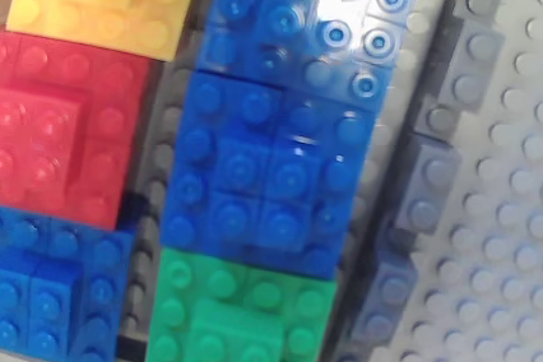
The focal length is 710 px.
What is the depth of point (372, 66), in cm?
11.0
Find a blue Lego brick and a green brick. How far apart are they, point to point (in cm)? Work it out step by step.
Blue Lego brick: at (49, 277), depth ≈ 11.6 cm
Green brick: at (236, 328), depth ≈ 12.0 cm
Difference across the image ≈ 3.5 cm
Depth difference = 12.0 - 11.6 = 0.4 cm
Distance = √(difference across the image² + depth difference²) = √(3.5² + 0.4²) = 3.5 cm
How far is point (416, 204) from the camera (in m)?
0.121
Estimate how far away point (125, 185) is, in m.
0.131
